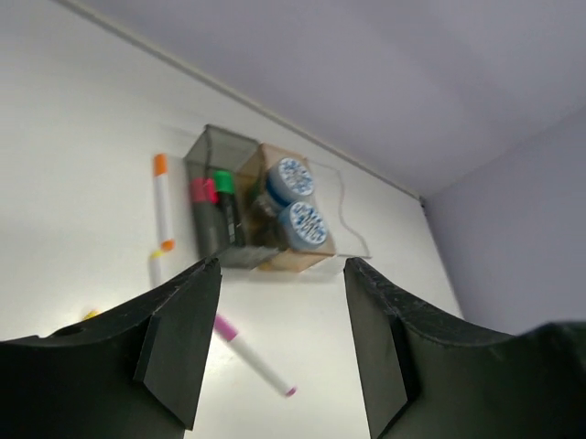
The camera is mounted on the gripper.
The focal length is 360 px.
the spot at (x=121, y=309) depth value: 0.091 metres
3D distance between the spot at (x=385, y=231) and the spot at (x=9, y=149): 0.605 metres
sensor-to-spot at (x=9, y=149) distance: 0.323 metres
